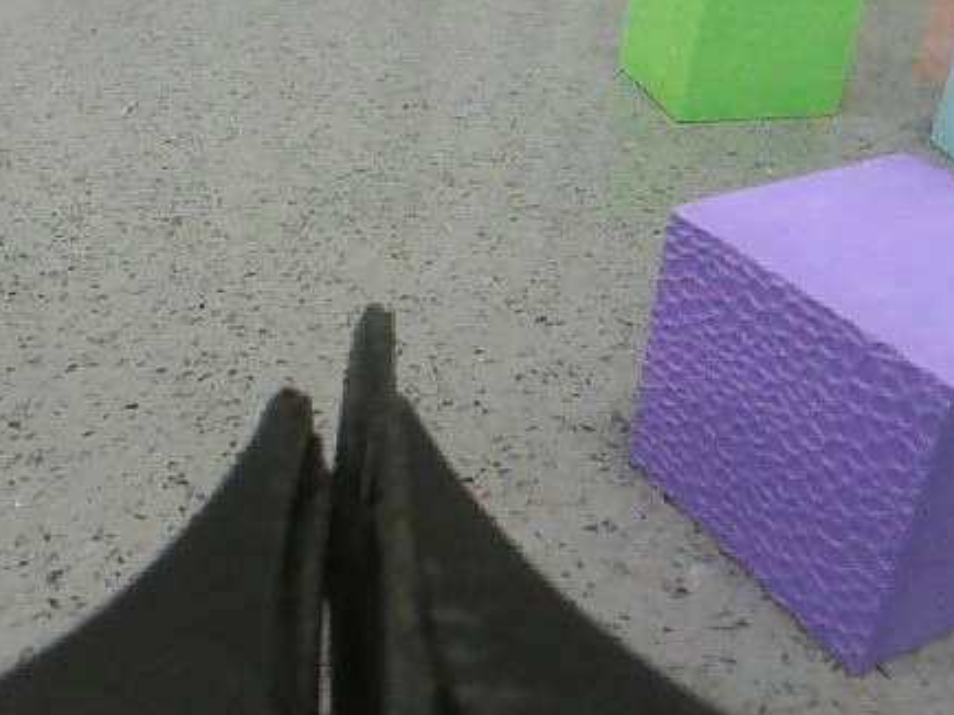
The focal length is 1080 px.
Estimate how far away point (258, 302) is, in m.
0.28
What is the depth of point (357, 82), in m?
0.42
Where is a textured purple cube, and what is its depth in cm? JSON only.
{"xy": [845, 405], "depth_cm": 16.8}
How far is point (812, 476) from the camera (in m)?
0.18
